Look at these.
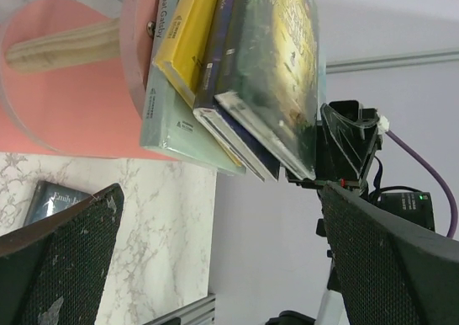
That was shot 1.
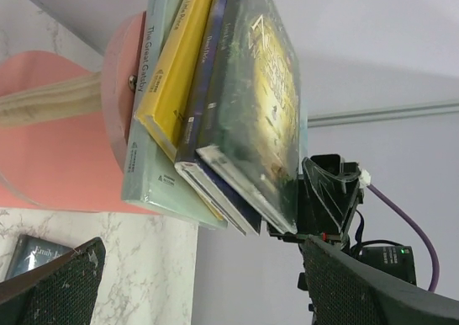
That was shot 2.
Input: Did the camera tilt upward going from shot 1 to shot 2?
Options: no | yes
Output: yes
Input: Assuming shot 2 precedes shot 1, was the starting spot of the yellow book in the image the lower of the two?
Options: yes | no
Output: yes
